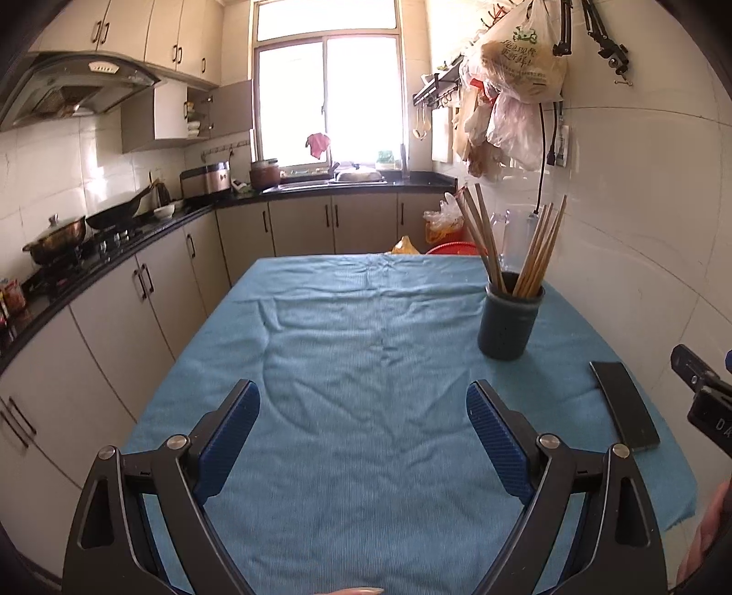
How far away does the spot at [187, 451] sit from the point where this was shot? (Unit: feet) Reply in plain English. The spot at [187, 451] lies at roughly 0.2 feet from the camera.
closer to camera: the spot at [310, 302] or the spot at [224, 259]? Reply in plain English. Of the spot at [310, 302] and the spot at [224, 259], the one in front from the camera's view is the spot at [310, 302].
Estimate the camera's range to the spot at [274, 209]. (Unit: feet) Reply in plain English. The depth of the spot at [274, 209] is 4.9 feet.
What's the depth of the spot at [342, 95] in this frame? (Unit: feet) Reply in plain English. The spot at [342, 95] sits 5.5 feet from the camera.
